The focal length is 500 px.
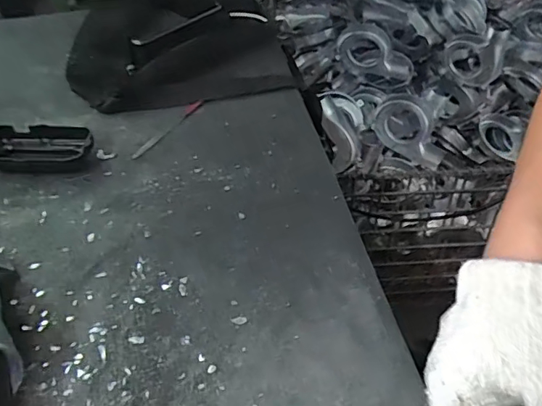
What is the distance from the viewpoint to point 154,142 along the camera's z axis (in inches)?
19.88

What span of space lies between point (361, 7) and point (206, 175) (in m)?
1.12

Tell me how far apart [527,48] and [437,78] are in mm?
282

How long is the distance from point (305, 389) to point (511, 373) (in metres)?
0.13

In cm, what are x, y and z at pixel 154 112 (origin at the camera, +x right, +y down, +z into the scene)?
(-12.6, -9.8, 54.2)

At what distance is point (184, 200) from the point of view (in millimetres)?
452

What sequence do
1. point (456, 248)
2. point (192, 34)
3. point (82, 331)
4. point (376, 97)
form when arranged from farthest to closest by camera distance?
point (376, 97) > point (456, 248) > point (192, 34) > point (82, 331)

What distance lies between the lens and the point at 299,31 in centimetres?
139.6

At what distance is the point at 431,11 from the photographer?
1305 mm

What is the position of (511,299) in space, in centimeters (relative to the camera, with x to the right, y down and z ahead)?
(13.1, 5.3, 27.0)

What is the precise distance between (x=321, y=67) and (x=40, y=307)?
1.03 metres

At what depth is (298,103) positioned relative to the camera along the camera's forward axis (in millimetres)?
555

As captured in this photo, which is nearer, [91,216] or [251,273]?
[251,273]

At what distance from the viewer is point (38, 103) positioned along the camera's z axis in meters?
0.55

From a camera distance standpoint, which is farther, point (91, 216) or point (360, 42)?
point (360, 42)

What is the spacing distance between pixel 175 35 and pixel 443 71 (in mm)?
889

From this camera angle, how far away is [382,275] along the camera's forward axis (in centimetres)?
105.4

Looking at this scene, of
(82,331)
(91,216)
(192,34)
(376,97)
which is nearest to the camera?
(82,331)

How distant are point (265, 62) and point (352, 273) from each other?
1.065 ft

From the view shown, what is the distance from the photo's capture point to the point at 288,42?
141.4cm

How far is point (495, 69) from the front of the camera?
1270 millimetres

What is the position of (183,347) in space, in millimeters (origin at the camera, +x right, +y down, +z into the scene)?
(-60, 100, 346)

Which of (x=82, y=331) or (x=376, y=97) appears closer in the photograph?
(x=82, y=331)
